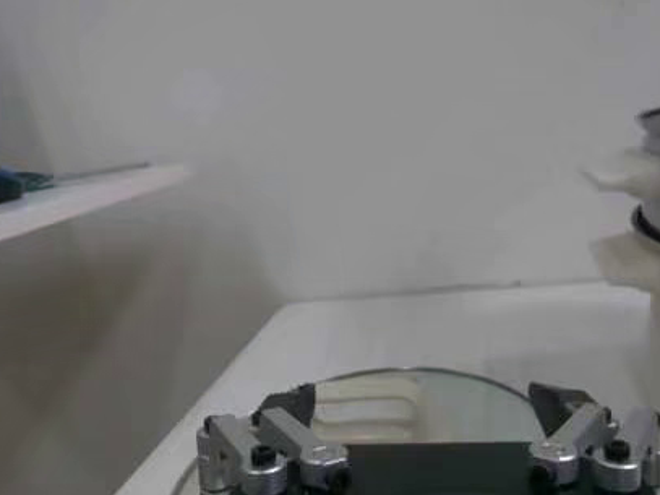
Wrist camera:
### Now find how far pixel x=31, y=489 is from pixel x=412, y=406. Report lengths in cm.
91.9 cm

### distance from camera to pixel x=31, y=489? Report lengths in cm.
98.4 cm

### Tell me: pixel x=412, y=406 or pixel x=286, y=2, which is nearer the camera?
Pixel x=412, y=406

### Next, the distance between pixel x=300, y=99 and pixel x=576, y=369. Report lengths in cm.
44.9 cm

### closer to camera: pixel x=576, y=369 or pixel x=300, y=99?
Pixel x=576, y=369

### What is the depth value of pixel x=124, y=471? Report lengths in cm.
92.3 cm

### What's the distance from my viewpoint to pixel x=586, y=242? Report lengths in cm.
63.5 cm

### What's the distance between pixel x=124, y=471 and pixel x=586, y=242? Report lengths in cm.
81.9 cm

